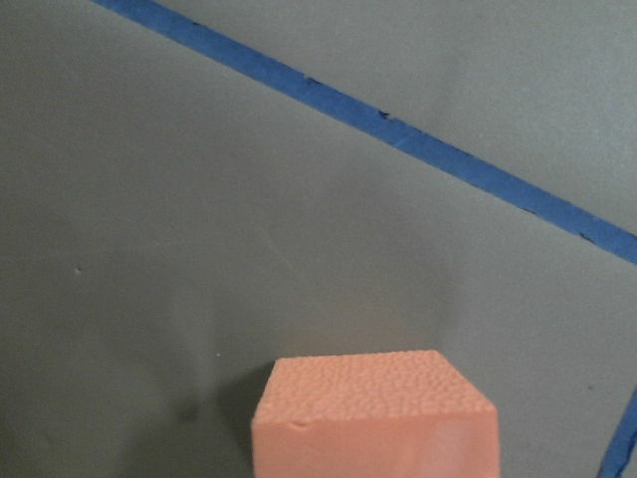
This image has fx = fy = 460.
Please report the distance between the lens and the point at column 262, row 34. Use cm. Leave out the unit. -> 17.1
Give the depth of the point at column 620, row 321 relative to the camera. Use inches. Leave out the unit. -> 6.8
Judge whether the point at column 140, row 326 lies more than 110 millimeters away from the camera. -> Yes
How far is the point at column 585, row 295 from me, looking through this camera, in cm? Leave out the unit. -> 17.2
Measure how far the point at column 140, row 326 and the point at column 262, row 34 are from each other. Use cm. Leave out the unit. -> 11.7
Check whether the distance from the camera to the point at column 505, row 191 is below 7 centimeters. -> No
